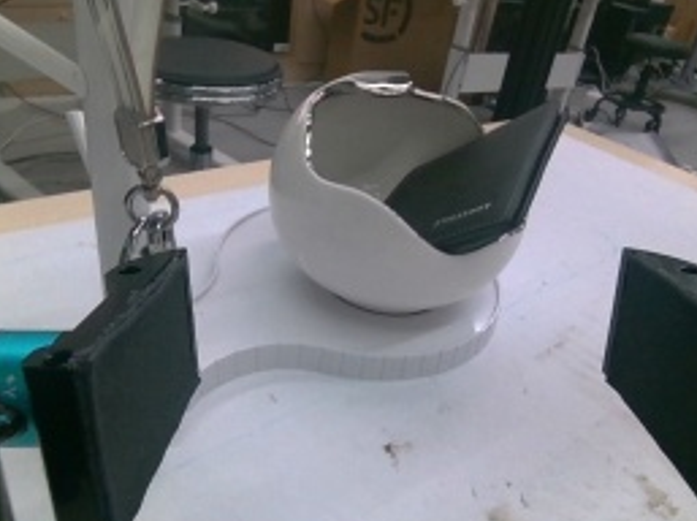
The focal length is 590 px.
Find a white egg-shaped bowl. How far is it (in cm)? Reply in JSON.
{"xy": [372, 226], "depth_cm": 25.7}
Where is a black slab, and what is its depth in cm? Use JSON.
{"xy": [473, 180], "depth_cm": 28.4}
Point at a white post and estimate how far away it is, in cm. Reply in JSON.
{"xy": [115, 88], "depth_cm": 18.7}
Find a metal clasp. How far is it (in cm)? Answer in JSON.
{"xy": [145, 210], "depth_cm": 21.2}
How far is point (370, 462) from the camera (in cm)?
24.8
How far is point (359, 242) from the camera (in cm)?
26.4
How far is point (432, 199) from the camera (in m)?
0.30
